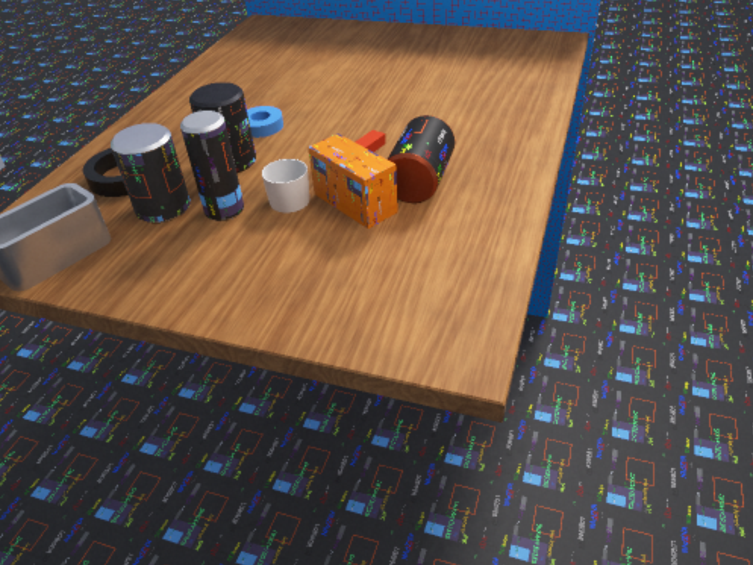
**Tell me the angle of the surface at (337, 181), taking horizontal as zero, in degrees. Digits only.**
90

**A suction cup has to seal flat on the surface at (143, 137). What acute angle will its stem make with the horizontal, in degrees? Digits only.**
90

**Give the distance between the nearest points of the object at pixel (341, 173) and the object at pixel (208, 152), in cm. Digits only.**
9.5

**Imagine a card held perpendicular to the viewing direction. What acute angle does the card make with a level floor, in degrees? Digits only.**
49

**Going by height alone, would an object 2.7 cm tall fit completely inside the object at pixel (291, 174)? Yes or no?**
yes

